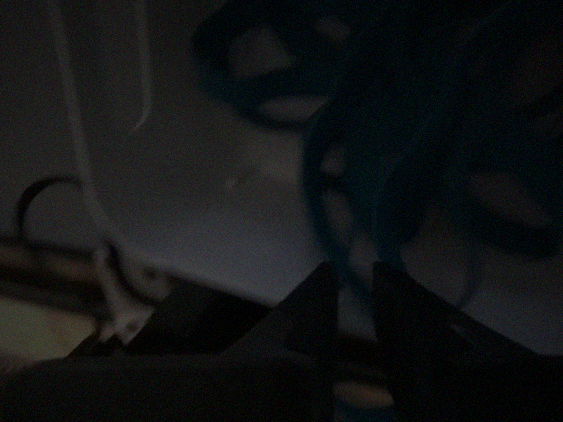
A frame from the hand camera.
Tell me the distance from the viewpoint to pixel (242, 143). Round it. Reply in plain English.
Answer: I'd say 0.20 m.
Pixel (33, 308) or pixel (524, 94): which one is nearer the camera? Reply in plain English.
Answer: Should be pixel (524, 94).
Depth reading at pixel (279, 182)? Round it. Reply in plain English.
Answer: Maybe 0.20 m.
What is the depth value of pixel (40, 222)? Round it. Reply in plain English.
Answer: Depth: 0.28 m.
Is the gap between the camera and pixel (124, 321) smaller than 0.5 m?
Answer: yes
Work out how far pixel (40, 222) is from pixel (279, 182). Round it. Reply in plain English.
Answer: Estimated: 0.18 m.
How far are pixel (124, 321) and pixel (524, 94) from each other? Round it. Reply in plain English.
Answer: Close to 0.26 m.
